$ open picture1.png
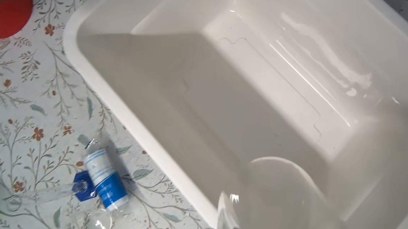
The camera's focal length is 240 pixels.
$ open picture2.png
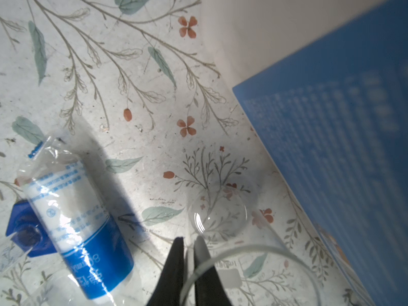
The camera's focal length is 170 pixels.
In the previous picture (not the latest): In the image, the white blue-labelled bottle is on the left.
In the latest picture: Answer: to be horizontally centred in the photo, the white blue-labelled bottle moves right.
